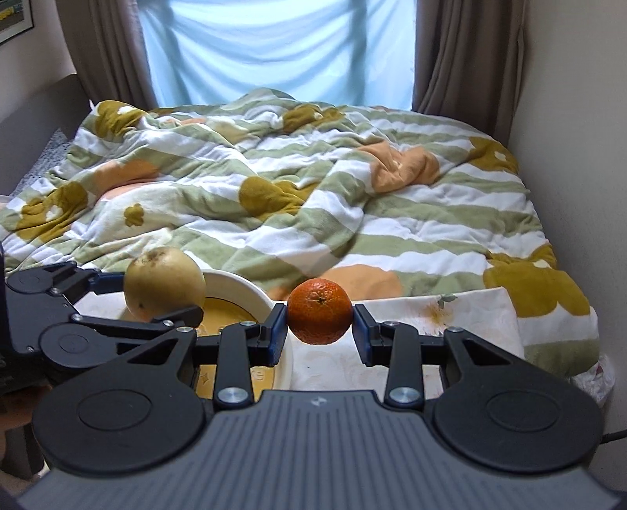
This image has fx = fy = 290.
ok so the pear and the white cloth, which one is further away from the camera in this shot
Answer in JSON.
=> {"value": "white cloth"}
Give me the depth of the light blue sheet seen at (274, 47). Measure in cm. A rough figure will do. Answer in JSON.
=> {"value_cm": 106}
How wide is the small orange, for grasping purposes, in cm? A rough figure will do. Answer in JSON.
=> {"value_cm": 3}
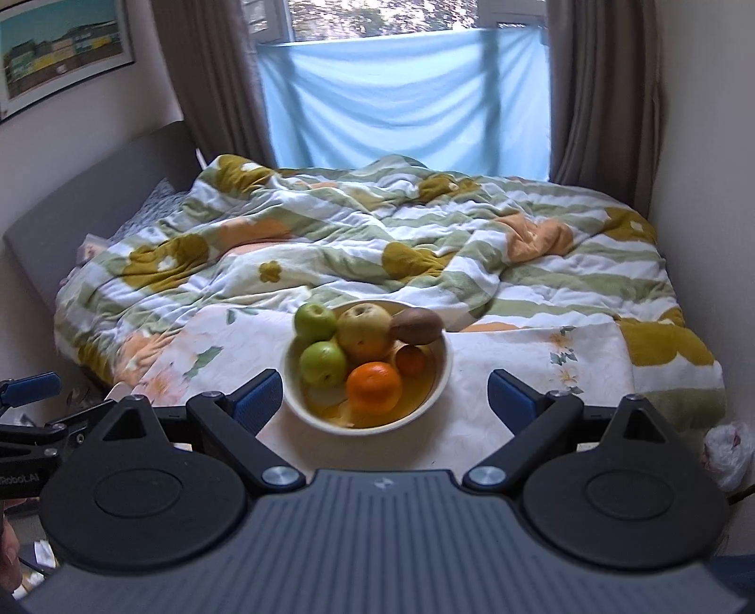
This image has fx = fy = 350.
Give me the depth of the yellowish apple. Measure in cm. A rough figure will do. Answer in JSON.
=> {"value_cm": 37}
How wide is the kiwi, for grasping purposes, in cm? A rough figure will do. Answer in JSON.
=> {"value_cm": 4}
